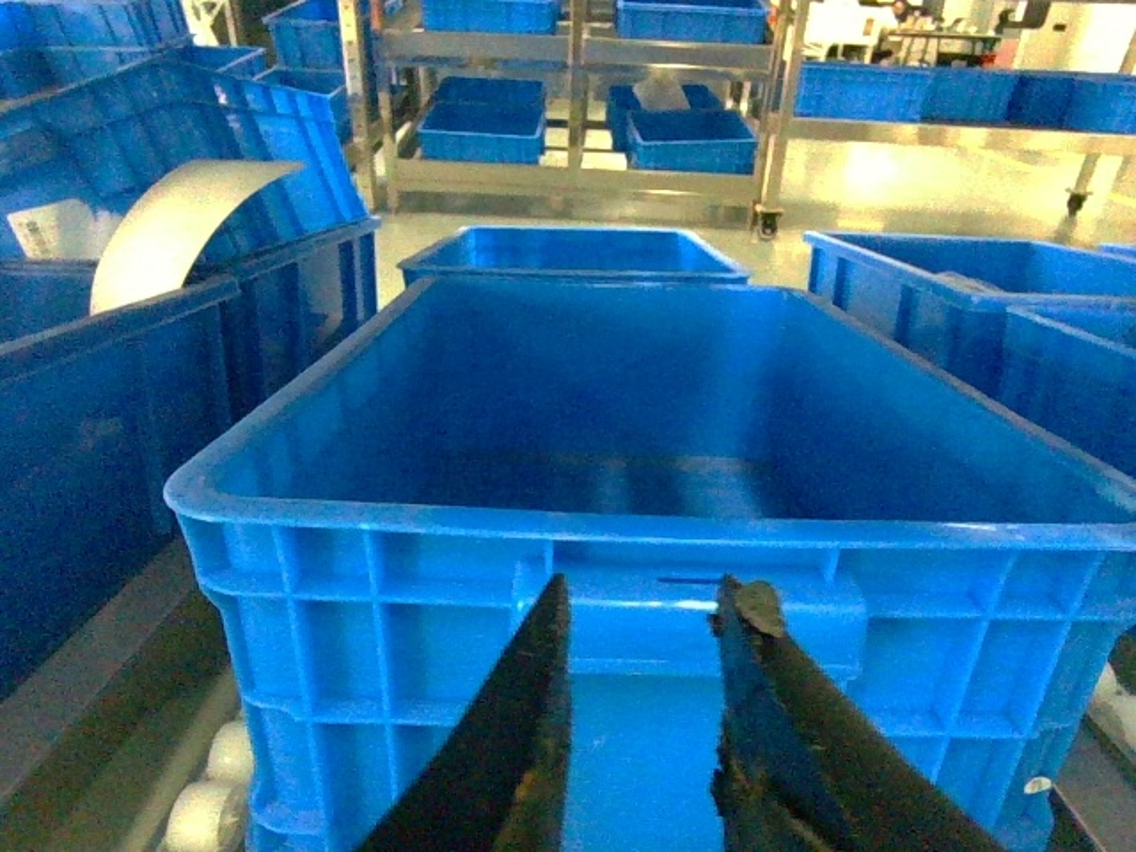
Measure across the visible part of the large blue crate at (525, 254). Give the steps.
Actual size ≈ 32.7 cm
Edges: (412, 255), (723, 254)
Size in pixels = √((723 − 412)² + (255 − 254)²) = 311 px
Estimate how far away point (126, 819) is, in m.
0.31
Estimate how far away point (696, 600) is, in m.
0.20
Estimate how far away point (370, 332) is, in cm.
41.3
